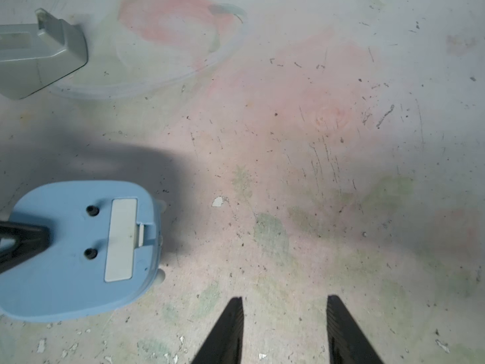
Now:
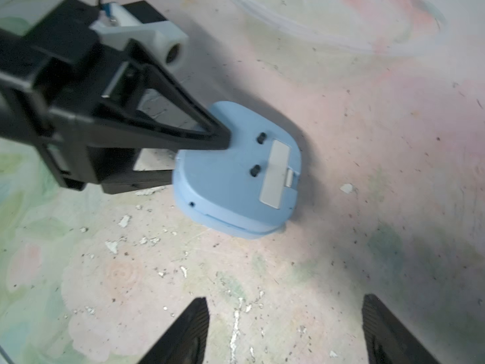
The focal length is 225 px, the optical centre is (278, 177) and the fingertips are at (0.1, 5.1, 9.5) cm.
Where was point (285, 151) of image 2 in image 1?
[131, 206]
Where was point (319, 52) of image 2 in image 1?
[151, 97]
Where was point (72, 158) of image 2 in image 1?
out of view
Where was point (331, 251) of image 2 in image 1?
[225, 265]
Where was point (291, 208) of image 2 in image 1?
[147, 268]
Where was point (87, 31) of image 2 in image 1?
out of view
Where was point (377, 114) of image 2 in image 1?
[218, 122]
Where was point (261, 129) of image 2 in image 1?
[89, 202]
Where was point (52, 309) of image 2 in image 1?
out of view
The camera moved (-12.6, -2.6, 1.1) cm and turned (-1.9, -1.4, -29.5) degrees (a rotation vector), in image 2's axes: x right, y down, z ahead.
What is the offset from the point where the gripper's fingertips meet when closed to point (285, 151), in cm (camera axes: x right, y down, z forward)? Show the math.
Same point in image 1: (131, 206)
Lens distortion: small
With the camera's turn undone = (131, 206) rotated by (1.9, 1.4, 29.5) degrees = (145, 125)
Disparity in x = 145 - 285 = -140 px
Pixels from centre = 145 - 278 = -133 px
Depth = (focal length × move right - pixels from centre × move ahead) / disparity = (225 × (-12.6) - (-133) × 1.1) / (-140) = (-2835 - (-146.3)) / (-140) = -2688.7 / (-140) = 19.2 cm
Right of the camera = (x - centre x) × depth / focal length = (285 - 278) × 19.2 / 225 = 0.6 cm
Down from the camera = (y - centre y) × depth / focal length = (151 - 177) × 19.2 / 225 = -2.2 cm
From the fingertips = (right, down, depth) - fingertips = (0.6, -2.2, 19.2) - (0.1, 5.1, 9.5) = (0.5, -7.3, 9.7) cm
Would the fingertips close on that exact spot? no
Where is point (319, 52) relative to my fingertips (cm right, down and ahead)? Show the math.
Same point in image 1: (151, 97)
Lens distortion: small
With the camera's turn undone = (151, 97) rotated by (1.9, 1.4, 29.5) degrees = (214, 38)
Disparity in x = 214 - 319 = -105 px
Pixels from centre = 214 - 278 = -64 px
Depth = (focal length × move right - pixels from centre × move ahead) / disparity = (225 × (-12.6) - (-64) × 1.1) / (-105) = (-2835 - (-70.4)) / (-105) = -2764.6 / (-105) = 26.3 cm
Right of the camera ≈ 4.9 cm
Down from the camera ≈ -13.7 cm
From the fingertips = (right, down, depth) - fingertips = (4.9, -13.7, 26.3) - (0.1, 5.1, 9.5) = (4.8, -18.8, 16.8) cm
Would the fingertips close on that exact spot? no
